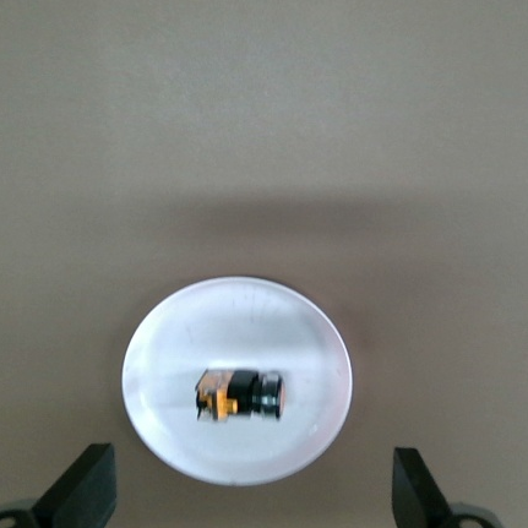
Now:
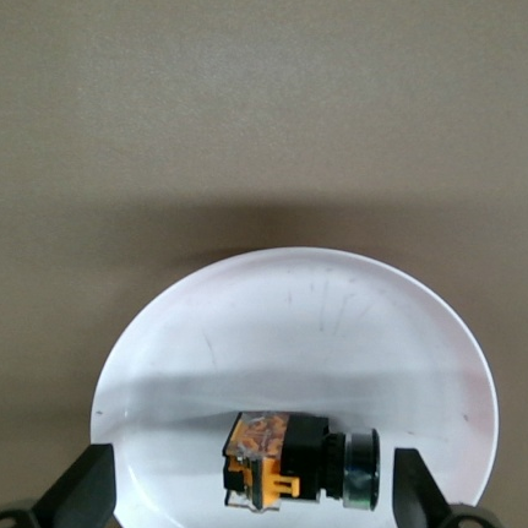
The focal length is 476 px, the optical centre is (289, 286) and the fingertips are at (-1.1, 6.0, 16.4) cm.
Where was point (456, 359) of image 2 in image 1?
[329, 338]
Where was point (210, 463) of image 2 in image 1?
[189, 398]
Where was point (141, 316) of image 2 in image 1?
[148, 316]
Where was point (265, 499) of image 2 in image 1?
[219, 414]
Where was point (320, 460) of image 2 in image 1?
[248, 391]
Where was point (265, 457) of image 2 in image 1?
[218, 391]
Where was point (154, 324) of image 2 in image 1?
[157, 320]
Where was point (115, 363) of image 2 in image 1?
[135, 343]
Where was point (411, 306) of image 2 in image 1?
[303, 309]
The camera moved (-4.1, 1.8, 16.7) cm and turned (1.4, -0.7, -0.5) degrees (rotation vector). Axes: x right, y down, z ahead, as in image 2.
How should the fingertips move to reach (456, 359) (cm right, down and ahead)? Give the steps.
Match in image 1: (329, 338)
Lens distortion: small
Without the rotation = (329, 338) rotated by (-1.4, 0.7, 0.5) degrees = (334, 350)
Parallax in x = 334 - 456 = -122 px
Pixels from centre = 334 - 289 = 45 px
Depth = (focal length * move right - pixels from centre * move ahead) / parallax = (476 * (-4.1) - 45 * 16.7) / (-122) = (-1951.6 - 751.5) / (-122) = -2703.1 / (-122) = 22.2 cm
Right of the camera = (x - centre x) * depth / focal length = (456 - 289) * 22.2 / 476 = 7.8 cm
Down from the camera = (y - centre y) * depth / focal length = (359 - 286) * 22.2 / 476 = 3.4 cm
Offset = (right, down, depth) - fingertips = (7.8, 3.4, 22.2) - (-1.1, 6.0, 16.4) = (8.9, -2.6, 5.8) cm
If I closed now, would that point be between the fingertips? no
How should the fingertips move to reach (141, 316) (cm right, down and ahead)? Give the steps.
Match in image 1: (148, 316)
Lens distortion: small, but the point shifts too little to triangulate reliably
Depth by eye ~ 19.6 cm
Right of the camera = (x - centre x) * depth / focal length = (141 - 289) * 19.6 / 476 = -6.1 cm
Down from the camera = (y - centre y) * depth / focal length = (316 - 286) * 19.6 / 476 = 1.2 cm
Offset = (right, down, depth) - fingertips = (-6.1, 1.2, 19.6) - (-1.1, 6.0, 16.4) = (-5.0, -4.8, 3.2) cm
If I closed now, would that point be between the fingertips? no
